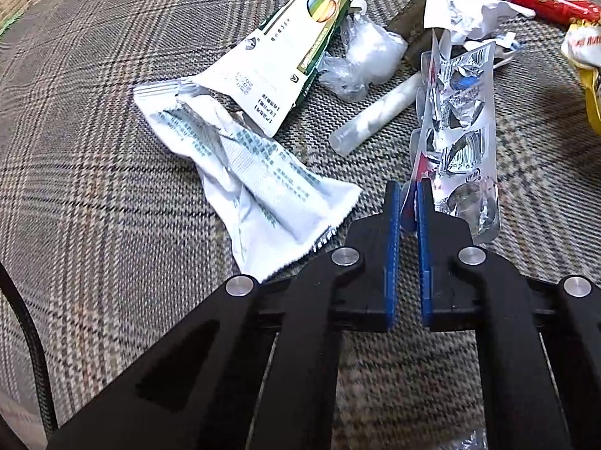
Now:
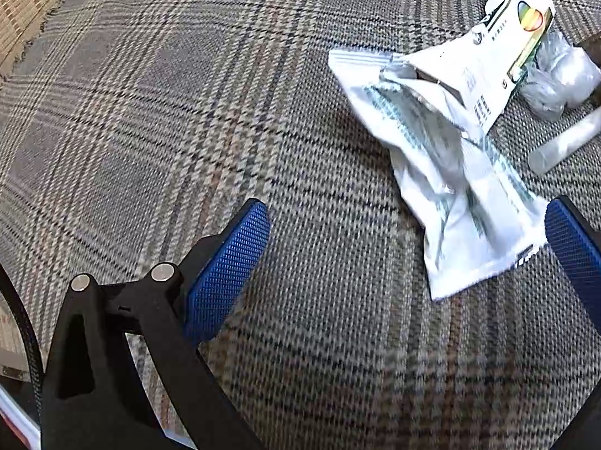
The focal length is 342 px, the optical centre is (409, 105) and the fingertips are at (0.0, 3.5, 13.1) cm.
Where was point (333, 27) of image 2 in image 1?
[166, 66]
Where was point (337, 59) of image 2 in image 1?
[140, 94]
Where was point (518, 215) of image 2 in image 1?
[309, 199]
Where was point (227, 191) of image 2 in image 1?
[96, 226]
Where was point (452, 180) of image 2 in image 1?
[235, 177]
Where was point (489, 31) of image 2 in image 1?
[266, 33]
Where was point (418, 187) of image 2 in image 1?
[218, 190]
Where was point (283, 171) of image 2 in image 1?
[130, 200]
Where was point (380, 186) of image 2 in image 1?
[199, 197]
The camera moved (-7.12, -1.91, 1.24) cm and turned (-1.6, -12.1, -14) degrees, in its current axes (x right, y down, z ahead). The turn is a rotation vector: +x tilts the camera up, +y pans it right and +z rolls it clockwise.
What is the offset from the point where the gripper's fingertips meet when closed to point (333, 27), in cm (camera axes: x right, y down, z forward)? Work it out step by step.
Same point in image 1: (166, 66)
Lens distortion: too large to triangulate
Estimated depth ≈ 22.9 cm
Right of the camera ≈ -5.2 cm
Down from the camera ≈ -5.5 cm
Offset = (right, down, depth) - fingertips = (-5.2, -5.5, 22.9) - (0.0, 3.5, 13.1) = (-5.2, -9.0, 9.8) cm
Would closing now pinch that exact spot? no
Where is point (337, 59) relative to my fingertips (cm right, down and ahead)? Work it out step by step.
Same point in image 1: (140, 94)
Lens distortion: too large to triangulate
Estimated depth ≈ 15.1 cm
Right of the camera = (x - centre x) * depth / focal length = (337 - 409) * 15.1 / 342 = -3.2 cm
Down from the camera = (y - centre y) * depth / focal length = (59 - 105) * 15.1 / 342 = -2.0 cm
Offset = (right, down, depth) - fingertips = (-3.2, -2.0, 15.1) - (0.0, 3.5, 13.1) = (-3.2, -5.5, 2.0) cm
Would closing now pinch that exact spot? no
